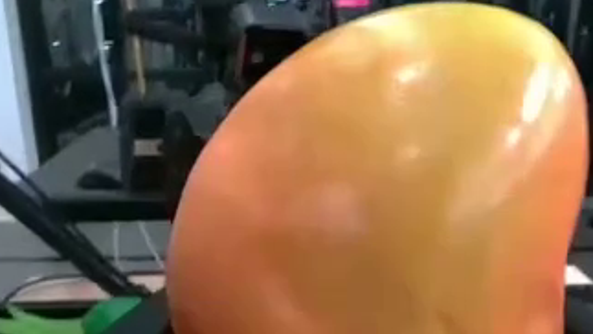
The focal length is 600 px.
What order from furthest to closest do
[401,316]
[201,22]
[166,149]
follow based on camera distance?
[201,22], [166,149], [401,316]

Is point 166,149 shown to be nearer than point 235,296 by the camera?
No

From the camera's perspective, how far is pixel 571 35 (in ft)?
11.225

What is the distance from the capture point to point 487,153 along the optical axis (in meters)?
0.072

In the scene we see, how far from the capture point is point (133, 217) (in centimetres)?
100.0

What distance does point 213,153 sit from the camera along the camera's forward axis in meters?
0.086

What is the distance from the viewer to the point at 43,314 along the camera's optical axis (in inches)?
26.52

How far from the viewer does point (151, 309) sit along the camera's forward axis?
9.0cm

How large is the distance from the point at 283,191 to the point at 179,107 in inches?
11.14

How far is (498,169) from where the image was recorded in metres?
0.072

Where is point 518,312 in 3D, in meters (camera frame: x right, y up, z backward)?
(0.028, -0.018, -0.074)

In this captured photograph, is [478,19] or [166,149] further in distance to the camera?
[166,149]

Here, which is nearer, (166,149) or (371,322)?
(371,322)

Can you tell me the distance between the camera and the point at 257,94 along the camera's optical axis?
8.5 centimetres

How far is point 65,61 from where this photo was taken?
3604mm

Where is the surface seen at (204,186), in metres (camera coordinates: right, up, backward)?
(-0.013, -0.003, -0.084)

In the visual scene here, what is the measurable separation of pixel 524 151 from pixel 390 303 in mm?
25

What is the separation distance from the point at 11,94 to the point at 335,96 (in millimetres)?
3754

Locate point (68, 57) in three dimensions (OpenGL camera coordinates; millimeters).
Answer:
(-1360, 648, -3599)

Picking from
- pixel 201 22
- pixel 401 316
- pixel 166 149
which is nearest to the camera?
pixel 401 316

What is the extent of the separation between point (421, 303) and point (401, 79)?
28mm
